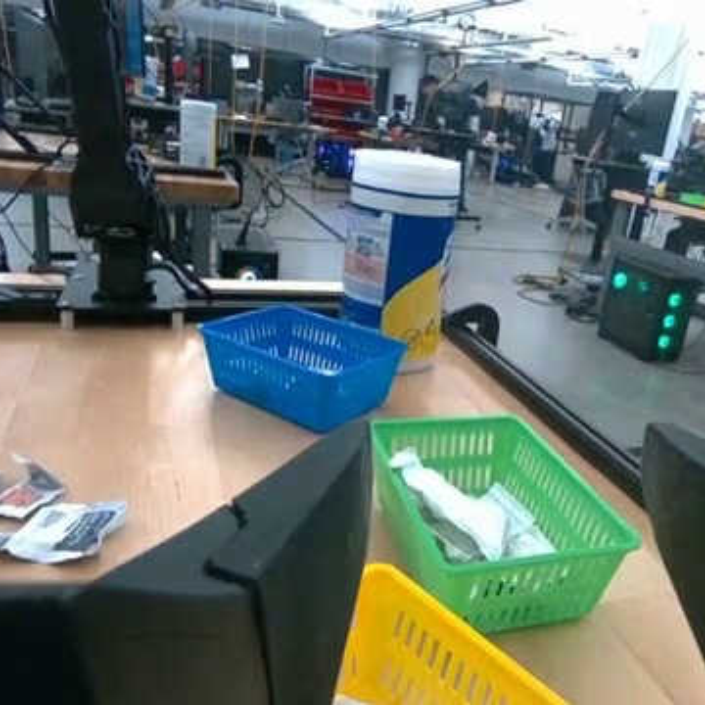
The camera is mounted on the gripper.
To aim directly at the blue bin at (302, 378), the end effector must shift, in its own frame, down.
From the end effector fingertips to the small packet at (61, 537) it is 35.0 centimetres.
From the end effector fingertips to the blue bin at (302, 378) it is 42.2 centimetres.
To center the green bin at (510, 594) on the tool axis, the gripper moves 2.6 centimetres right and 18.2 centimetres down.
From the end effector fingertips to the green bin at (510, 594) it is 25.4 centimetres.
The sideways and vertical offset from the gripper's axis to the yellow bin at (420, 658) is 2.0 centimetres left and 16.0 centimetres down.
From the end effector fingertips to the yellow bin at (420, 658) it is 19.5 centimetres.
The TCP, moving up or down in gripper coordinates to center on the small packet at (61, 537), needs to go 16.9 centimetres down.
